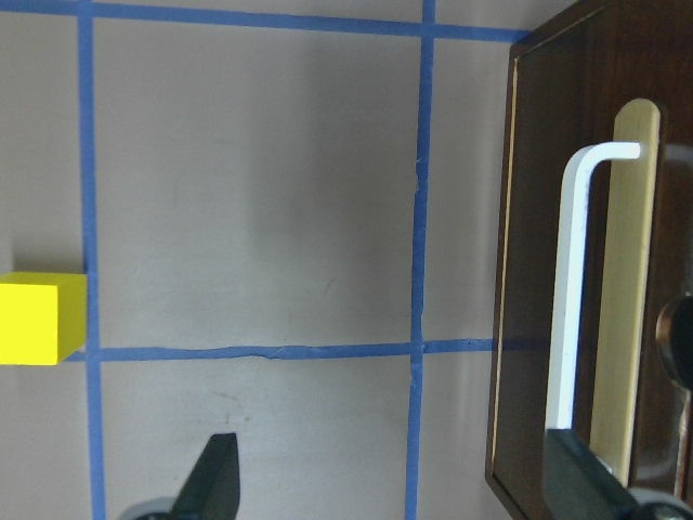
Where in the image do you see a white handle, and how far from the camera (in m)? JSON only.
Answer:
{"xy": [571, 294], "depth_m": 0.243}

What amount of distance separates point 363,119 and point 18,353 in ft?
0.914

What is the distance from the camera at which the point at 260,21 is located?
1.166 feet

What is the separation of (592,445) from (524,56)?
0.262 metres

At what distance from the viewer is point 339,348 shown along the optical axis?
392 millimetres

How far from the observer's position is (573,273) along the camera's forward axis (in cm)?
24.2

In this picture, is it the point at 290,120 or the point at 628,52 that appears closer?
the point at 628,52

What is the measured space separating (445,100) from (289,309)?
19.8cm

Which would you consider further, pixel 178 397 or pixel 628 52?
pixel 178 397

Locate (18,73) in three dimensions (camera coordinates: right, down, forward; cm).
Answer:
(-22.5, -12.9, 34.1)

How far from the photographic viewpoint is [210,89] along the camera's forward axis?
0.357m

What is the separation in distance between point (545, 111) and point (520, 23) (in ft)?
0.308

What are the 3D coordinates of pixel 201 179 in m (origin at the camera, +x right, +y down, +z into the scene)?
(-0.107, -0.060, 0.364)

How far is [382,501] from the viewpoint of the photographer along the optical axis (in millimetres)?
411

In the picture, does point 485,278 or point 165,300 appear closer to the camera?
point 165,300

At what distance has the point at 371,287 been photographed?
0.390m

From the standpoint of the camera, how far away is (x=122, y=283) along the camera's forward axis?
366mm

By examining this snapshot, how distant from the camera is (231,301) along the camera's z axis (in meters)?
0.377
